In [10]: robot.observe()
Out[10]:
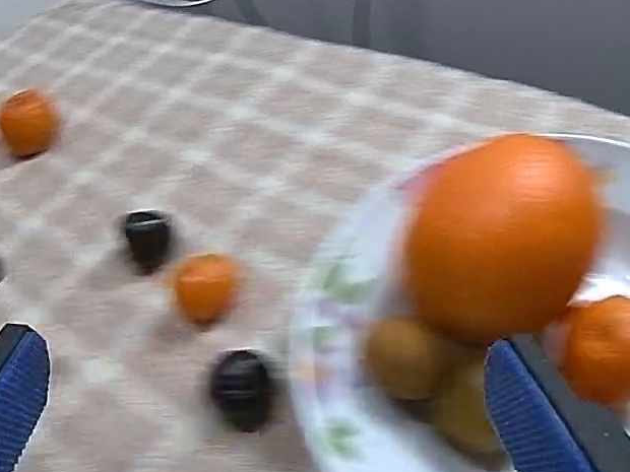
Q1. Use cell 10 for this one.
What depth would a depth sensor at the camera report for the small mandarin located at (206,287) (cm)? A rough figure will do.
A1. 24 centimetres

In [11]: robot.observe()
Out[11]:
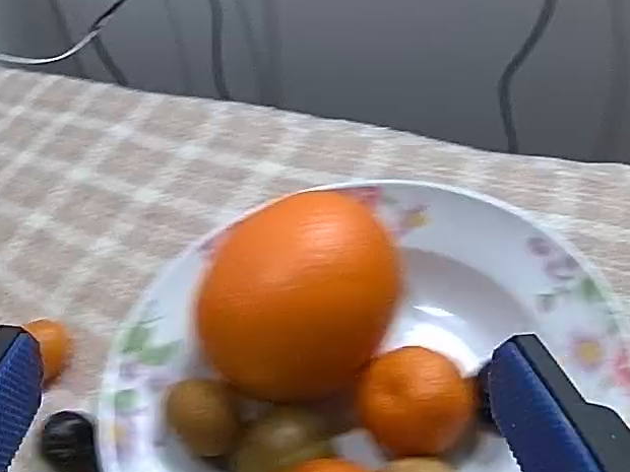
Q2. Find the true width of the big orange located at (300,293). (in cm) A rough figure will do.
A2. 6 centimetres

